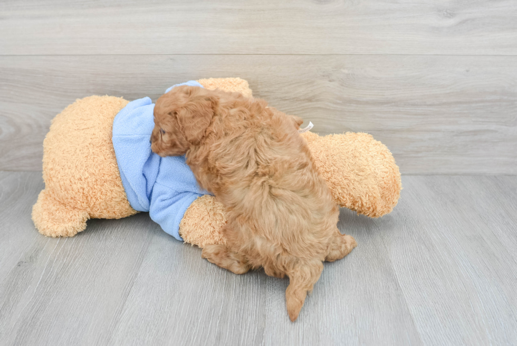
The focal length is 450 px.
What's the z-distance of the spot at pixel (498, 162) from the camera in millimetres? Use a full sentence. Measured from the camera, the spot at pixel (498, 162) is 802 millimetres away.
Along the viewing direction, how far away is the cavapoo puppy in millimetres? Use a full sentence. From the viewpoint of this photo, the cavapoo puppy is 533 millimetres away.
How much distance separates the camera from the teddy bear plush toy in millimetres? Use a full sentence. The distance between the camera and the teddy bear plush toy comes out to 627 millimetres.
